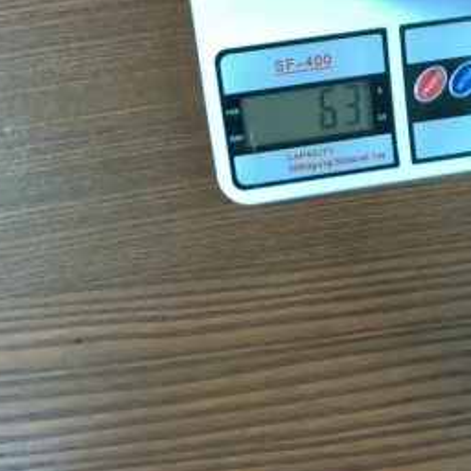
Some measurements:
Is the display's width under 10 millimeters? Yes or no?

No.

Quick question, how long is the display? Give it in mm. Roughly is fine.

About 51 millimeters.

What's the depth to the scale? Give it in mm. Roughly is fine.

About 237 millimeters.

